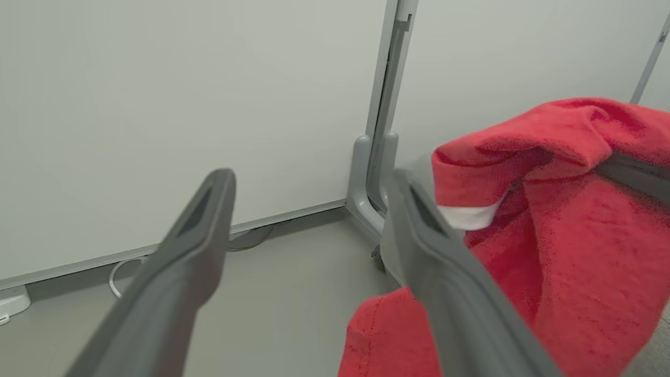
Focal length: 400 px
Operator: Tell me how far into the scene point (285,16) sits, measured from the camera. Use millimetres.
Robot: 649 millimetres
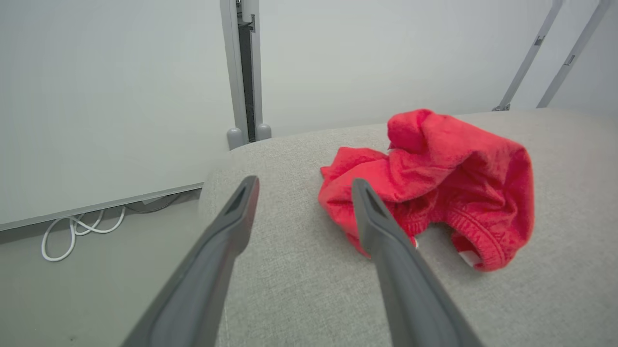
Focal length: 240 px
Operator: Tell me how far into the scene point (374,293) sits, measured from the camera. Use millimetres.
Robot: 182 millimetres
